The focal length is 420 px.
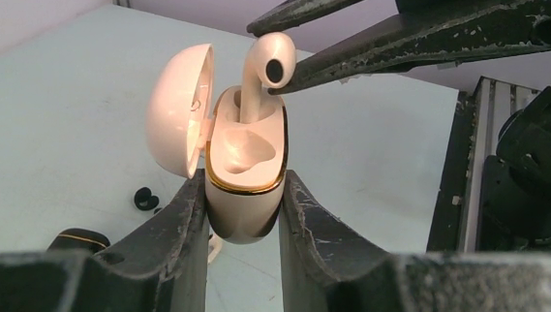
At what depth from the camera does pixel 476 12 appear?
11.8 cm

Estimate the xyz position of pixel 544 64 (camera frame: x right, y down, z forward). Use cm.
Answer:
(40.5, -13.9, 63.4)

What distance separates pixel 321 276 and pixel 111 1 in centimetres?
93.0

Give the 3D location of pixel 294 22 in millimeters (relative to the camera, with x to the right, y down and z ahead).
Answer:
(6, -39, 121)

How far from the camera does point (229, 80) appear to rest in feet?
2.072

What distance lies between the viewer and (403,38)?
122 mm

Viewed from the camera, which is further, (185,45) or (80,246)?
(185,45)

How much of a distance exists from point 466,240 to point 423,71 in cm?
36.1

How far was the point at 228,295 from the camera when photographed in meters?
0.372

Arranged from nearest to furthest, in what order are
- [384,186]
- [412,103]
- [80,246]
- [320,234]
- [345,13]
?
[320,234], [80,246], [384,186], [412,103], [345,13]

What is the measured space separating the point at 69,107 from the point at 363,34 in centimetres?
53.0

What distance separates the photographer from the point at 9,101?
563mm

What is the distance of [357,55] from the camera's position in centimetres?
12.4

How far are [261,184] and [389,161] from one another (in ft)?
1.426

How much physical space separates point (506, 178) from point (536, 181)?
0.049 metres

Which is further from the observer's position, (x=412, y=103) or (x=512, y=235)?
(x=412, y=103)

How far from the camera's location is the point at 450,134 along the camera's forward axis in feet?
1.873

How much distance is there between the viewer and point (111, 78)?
2.028ft

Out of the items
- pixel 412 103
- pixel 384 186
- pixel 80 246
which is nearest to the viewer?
pixel 80 246

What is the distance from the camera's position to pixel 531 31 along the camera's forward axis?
0.386ft

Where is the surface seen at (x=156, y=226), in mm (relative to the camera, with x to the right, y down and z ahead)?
(-27, 16, 93)

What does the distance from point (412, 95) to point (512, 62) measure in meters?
0.174
